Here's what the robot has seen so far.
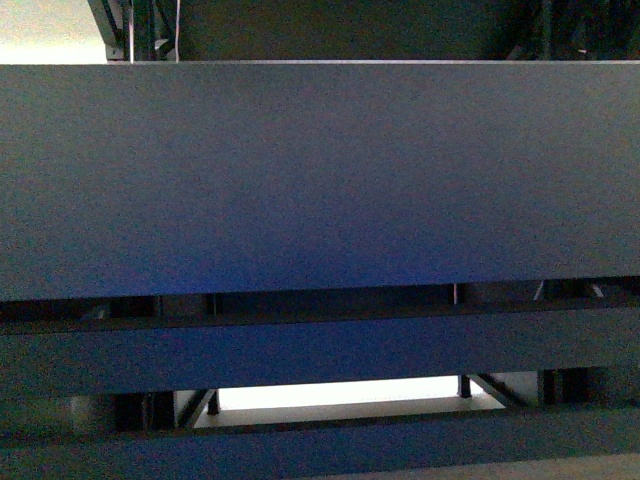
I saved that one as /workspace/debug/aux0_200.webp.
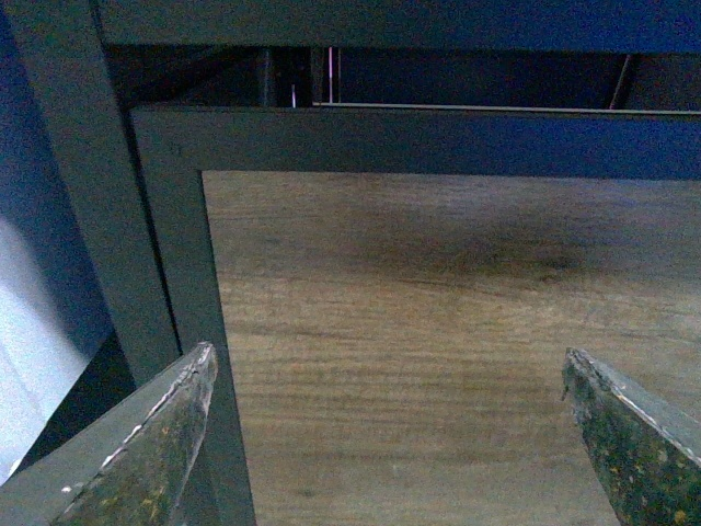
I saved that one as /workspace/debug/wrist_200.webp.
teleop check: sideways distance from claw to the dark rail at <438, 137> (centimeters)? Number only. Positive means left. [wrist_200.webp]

-2.8

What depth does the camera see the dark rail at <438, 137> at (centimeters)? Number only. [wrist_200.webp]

18.0

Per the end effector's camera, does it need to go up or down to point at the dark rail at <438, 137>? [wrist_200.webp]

up

